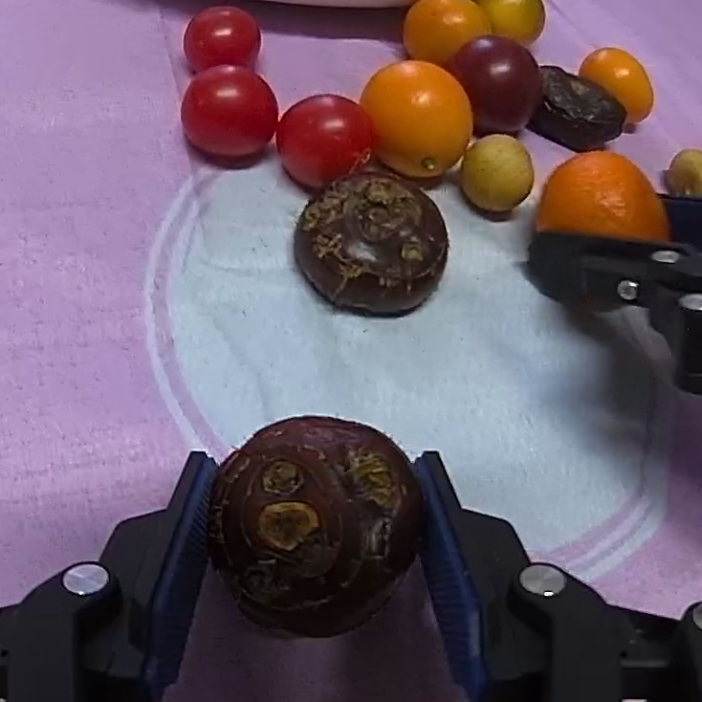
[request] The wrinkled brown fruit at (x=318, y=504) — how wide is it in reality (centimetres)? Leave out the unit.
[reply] 3.9
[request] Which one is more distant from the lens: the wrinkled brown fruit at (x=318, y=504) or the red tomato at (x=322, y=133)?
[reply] red tomato
